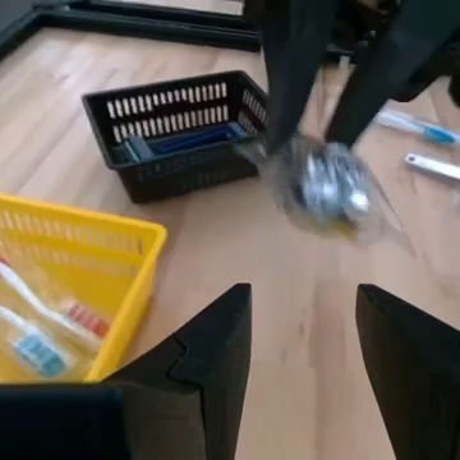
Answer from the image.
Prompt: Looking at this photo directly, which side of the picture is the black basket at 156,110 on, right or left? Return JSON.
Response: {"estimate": "left"}

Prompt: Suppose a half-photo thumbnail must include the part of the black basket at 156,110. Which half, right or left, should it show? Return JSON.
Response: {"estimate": "left"}

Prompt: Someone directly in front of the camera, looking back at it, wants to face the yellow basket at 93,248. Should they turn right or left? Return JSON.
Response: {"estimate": "right"}

